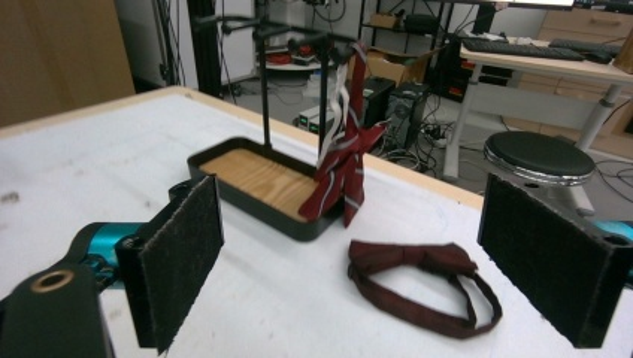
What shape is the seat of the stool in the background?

The seat is round.

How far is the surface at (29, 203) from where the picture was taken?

About 36.5 centimetres.

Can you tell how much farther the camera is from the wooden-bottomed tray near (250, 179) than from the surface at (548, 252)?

About 34.0 centimetres.

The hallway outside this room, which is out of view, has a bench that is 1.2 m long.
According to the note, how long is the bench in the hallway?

1.2 m long

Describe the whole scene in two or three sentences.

A gripper with two dark pads reaches over a white table, where a dark red fabric accessory with a looped band lies flat. Behind it stands a black rack with a tray base, with striped red fabric and a pale strap hanging from it. The background is a cluttered workspace with a desk, keyboards, a round stool and many cables.

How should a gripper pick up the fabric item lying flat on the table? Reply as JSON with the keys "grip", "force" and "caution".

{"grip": "pinch the thicker bow part from above", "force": "gentle", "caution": "keep the loose band from snagging"}

